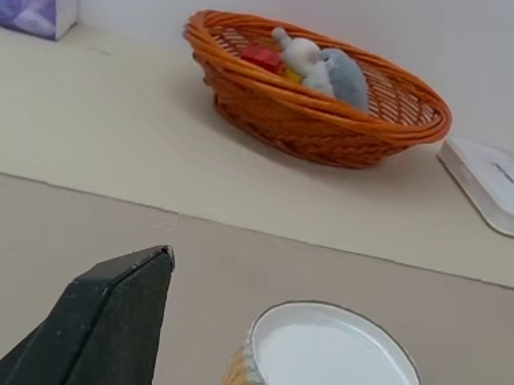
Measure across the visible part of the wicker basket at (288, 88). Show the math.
True size ≈ 23.8 cm
Opposite edges: (194, 56), (438, 140)
Size in the image = sqrt((438 - 194)^2 + (140 - 56)^2) = 258 px
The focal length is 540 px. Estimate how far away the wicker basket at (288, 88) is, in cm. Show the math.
Distance = focal length * true size / size in the image = 540 * 23.8 / 258 = 49.8 cm
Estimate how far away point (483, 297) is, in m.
0.395
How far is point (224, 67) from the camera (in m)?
0.459
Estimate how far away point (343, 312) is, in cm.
17.4
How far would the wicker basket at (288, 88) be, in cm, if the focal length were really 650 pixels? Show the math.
Distance = focal length * true size / size in the image = 650 * 23.8 / 258 = 60.0 cm
